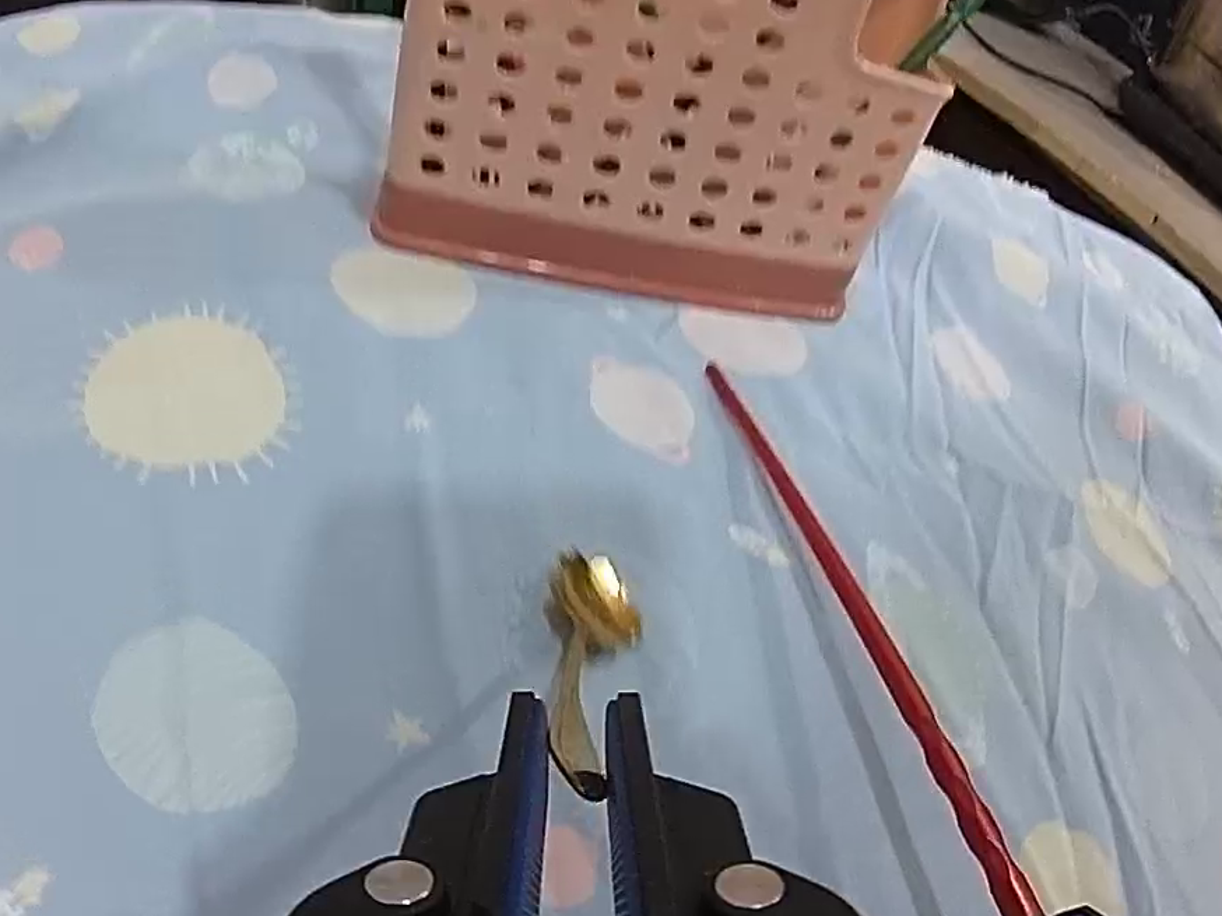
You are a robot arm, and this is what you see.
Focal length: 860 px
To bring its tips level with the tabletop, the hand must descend 64 millimeters.
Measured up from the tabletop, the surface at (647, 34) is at 92 millimeters.
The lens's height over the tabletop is 186 millimeters.
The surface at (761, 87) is 84 millimeters above the tabletop.
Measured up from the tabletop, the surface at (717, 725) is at 0 millimeters.
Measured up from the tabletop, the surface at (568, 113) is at 58 millimeters.
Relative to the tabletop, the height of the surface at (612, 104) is 66 millimeters.
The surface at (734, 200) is 41 millimeters above the tabletop.
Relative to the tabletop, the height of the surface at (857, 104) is 86 millimeters.
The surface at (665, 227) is 25 millimeters above the tabletop.
